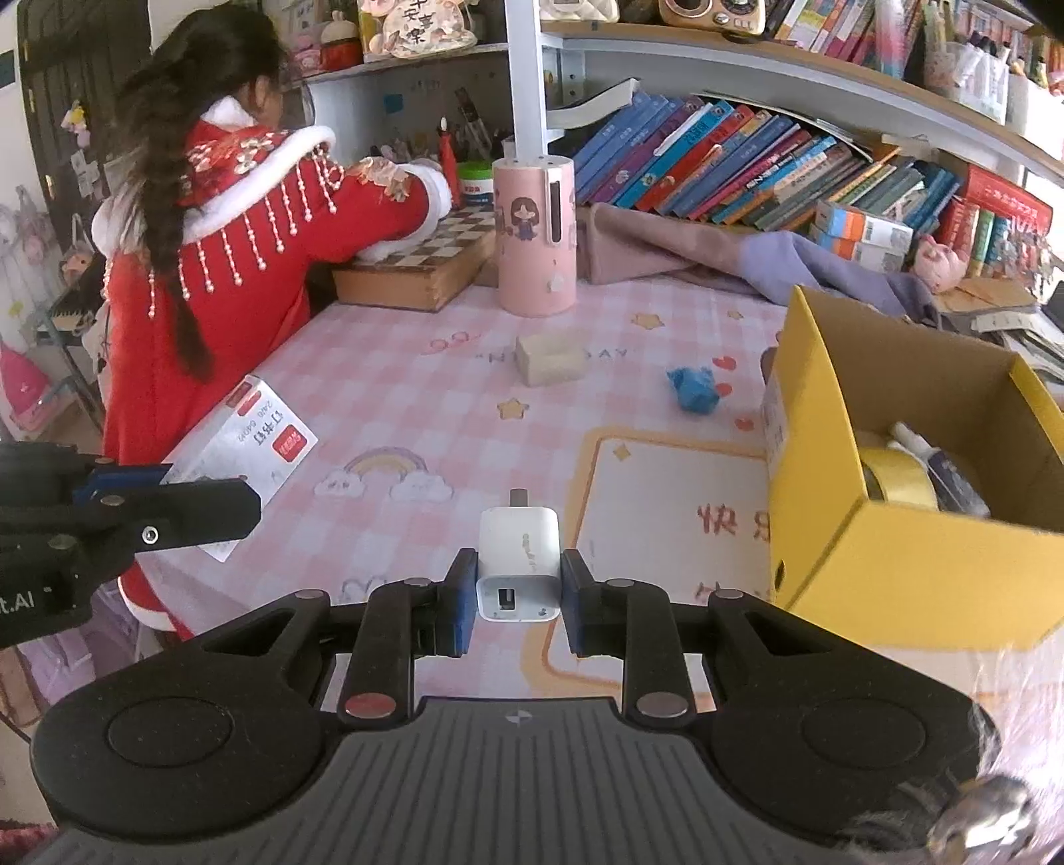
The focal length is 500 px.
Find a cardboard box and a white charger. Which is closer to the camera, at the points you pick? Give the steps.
Cardboard box: at (877, 571), depth ~ 18.3 cm
White charger: at (519, 575), depth ~ 12.2 cm
Comparison: 12.2 < 18.3
Answer: white charger
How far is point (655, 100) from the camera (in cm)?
55.9
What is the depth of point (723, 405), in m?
0.394
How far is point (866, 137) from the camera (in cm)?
52.5
